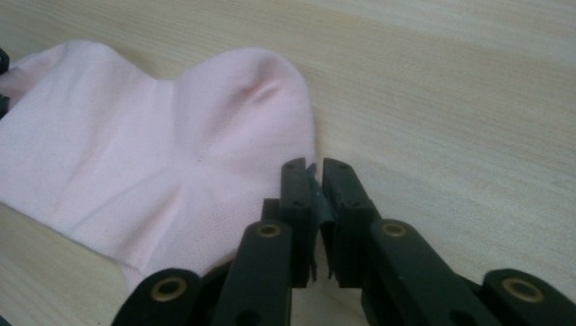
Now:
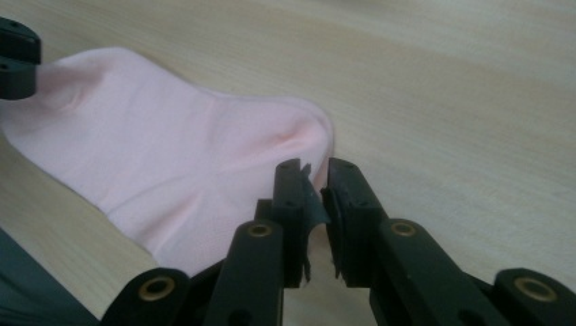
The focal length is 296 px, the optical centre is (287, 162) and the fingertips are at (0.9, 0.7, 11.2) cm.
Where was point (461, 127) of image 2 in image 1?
[448, 112]
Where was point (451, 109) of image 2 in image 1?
[437, 93]
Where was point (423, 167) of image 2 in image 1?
[409, 160]
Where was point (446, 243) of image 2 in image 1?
[437, 244]
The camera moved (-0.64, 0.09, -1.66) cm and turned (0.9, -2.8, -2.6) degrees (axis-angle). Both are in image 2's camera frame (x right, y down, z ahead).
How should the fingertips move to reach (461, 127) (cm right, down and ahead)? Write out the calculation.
Same point in image 1: (448, 112)
Lens distortion: small
Corrected for the turn = (448, 112) rotated by (-0.9, 2.8, 2.6) degrees = (469, 123)
Shift in x = 469 - 461 = 8 px, too small to triangulate
Depth by eye ~ 13.1 cm
Right of the camera = (x - centre x) * depth / focal length = (461 - 287) * 13.1 / 296 = 7.7 cm
Down from the camera = (y - centre y) * depth / focal length = (127 - 162) * 13.1 / 296 = -1.5 cm
From the fingertips = (right, down, depth) - fingertips = (7.7, -1.5, 13.1) - (0.9, 0.7, 11.2) = (6.8, -2.2, 1.9) cm
Is that point where the fingertips would close? no
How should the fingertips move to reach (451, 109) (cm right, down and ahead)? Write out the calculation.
Same point in image 1: (437, 93)
Lens distortion: small
Corrected for the turn = (437, 93) rotated by (-0.9, 2.8, 2.6) degrees = (458, 103)
Shift in x = 458 - 451 = 7 px, too small to triangulate
Depth by eye ~ 13.4 cm
Right of the camera = (x - centre x) * depth / focal length = (451 - 287) * 13.4 / 296 = 7.4 cm
Down from the camera = (y - centre y) * depth / focal length = (109 - 162) * 13.4 / 296 = -2.4 cm
From the fingertips = (right, down, depth) - fingertips = (7.4, -2.4, 13.4) - (0.9, 0.7, 11.2) = (6.5, -3.1, 2.2) cm
Is that point where the fingertips would close? no
